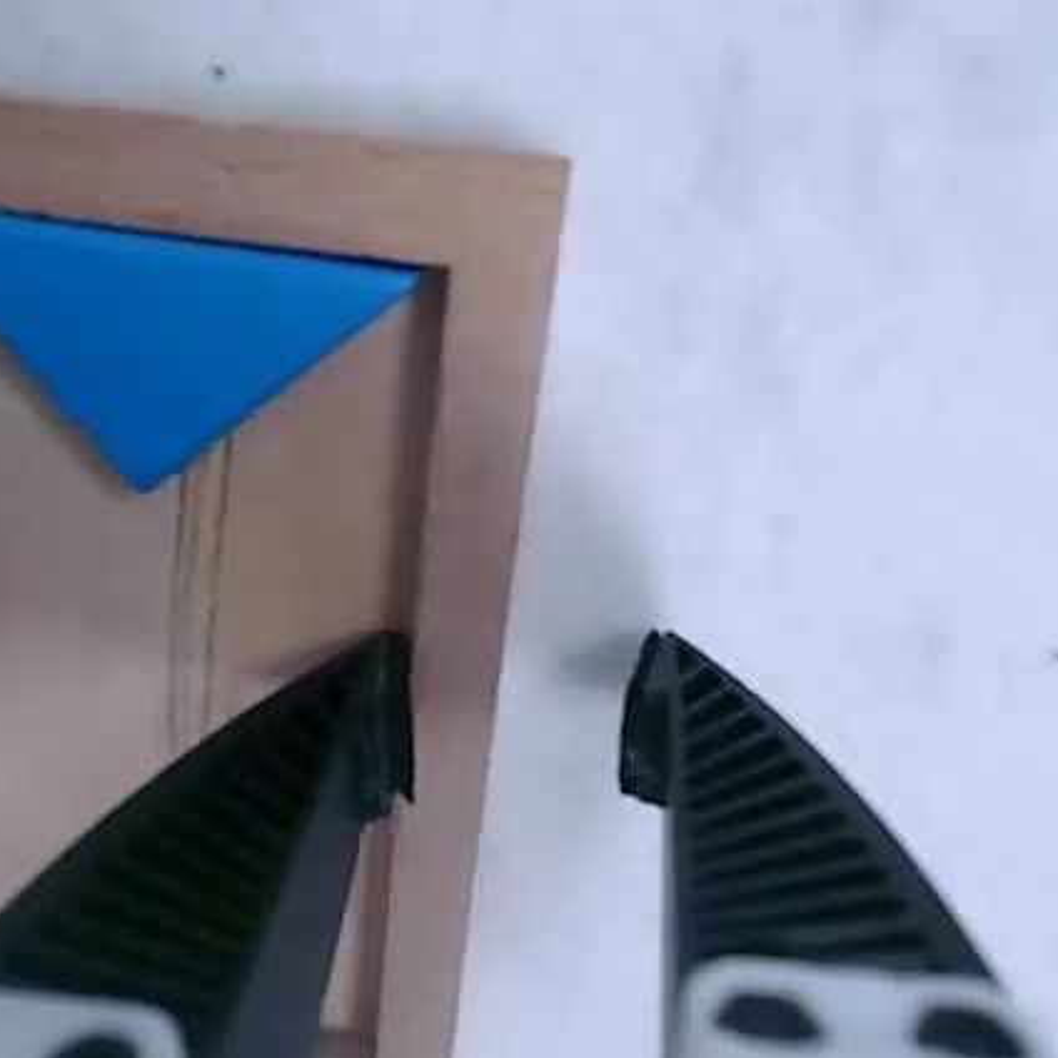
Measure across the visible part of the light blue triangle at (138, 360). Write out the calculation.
Physical span: about 2.4 cm
Edge pixels: (123, 475), (156, 235)
Span in the image = sqrt((156 - 123)^2 + (475 - 235)^2) = 242 px
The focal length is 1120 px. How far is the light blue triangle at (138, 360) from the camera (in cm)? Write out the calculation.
Depth = focal length * physical span / span in the image = 1120 * 2.4 / 242 = 11.1 cm
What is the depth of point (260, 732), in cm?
10.4
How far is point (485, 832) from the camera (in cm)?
13.1
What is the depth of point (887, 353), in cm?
11.0
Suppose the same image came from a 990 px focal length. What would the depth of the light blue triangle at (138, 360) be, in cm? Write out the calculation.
Depth = focal length * physical span / span in the image = 990 * 2.4 / 242 = 9.8 cm
